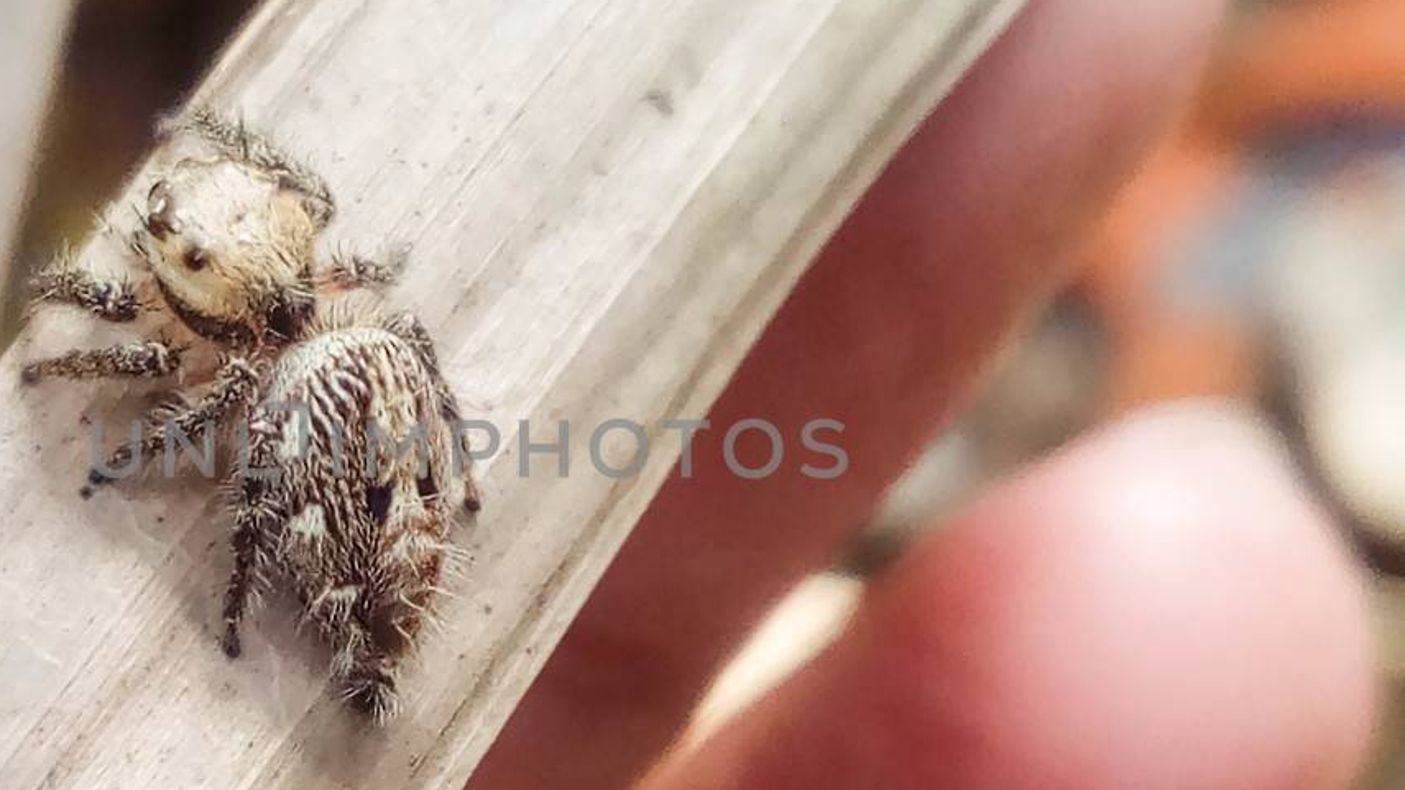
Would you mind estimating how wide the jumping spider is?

0.3 in

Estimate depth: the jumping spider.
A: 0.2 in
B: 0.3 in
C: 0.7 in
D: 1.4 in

D

